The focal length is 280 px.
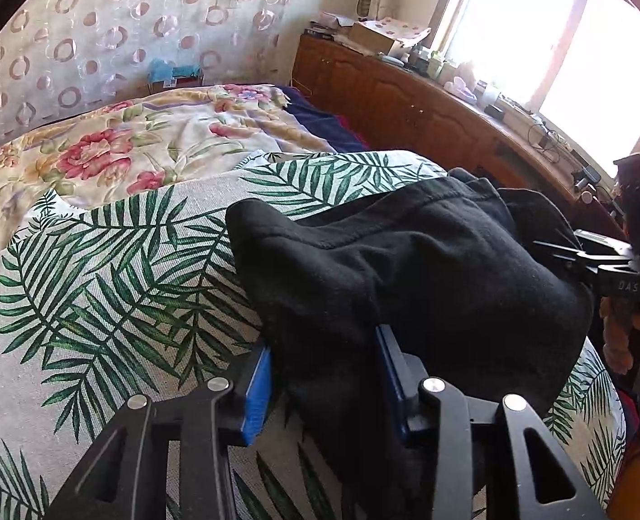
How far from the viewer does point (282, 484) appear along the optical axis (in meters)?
0.088

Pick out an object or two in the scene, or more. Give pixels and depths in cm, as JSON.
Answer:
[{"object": "palm-leaf cloth", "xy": [107, 287], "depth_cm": 12.0}, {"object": "black garment", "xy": [414, 269], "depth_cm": 12.9}]

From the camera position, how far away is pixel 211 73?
1.373 m

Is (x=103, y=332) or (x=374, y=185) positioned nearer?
(x=103, y=332)

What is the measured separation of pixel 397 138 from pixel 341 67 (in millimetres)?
599

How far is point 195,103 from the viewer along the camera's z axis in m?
0.824

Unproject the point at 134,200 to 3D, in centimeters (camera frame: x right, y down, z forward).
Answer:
(-13.1, -4.2, 16.3)

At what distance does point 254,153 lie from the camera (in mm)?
682

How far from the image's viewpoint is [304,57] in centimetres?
155.4

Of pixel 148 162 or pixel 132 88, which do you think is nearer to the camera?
pixel 148 162

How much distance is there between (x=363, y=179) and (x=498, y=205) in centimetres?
11.7

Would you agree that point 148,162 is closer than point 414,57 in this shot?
Yes

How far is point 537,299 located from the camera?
0.371 ft

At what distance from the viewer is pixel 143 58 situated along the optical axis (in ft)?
3.441

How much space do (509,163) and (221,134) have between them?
1.076 m

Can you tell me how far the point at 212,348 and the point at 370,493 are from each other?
0.314ft

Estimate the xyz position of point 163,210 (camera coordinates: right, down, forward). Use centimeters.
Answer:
(-10.4, -3.3, 16.4)

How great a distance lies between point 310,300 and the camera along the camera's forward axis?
0.365 feet
